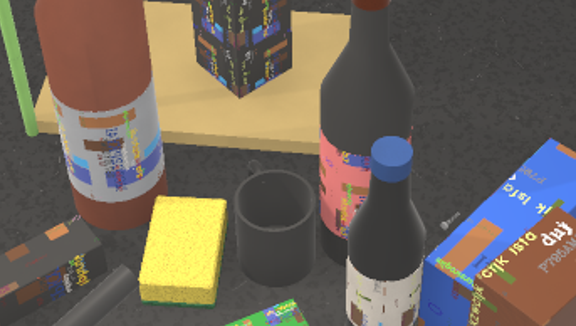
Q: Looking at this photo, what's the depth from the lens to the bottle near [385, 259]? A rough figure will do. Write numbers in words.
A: ninety-five centimetres
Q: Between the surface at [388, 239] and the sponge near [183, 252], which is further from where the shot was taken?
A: the sponge near [183, 252]
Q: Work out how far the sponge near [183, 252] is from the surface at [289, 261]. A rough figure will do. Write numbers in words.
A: nine centimetres
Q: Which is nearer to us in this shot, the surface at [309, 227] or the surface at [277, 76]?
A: the surface at [309, 227]
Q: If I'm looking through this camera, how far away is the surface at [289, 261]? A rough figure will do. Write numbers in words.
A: one hundred eight centimetres
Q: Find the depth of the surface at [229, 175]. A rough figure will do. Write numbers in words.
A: one hundred twenty centimetres
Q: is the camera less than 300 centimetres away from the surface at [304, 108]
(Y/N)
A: Y
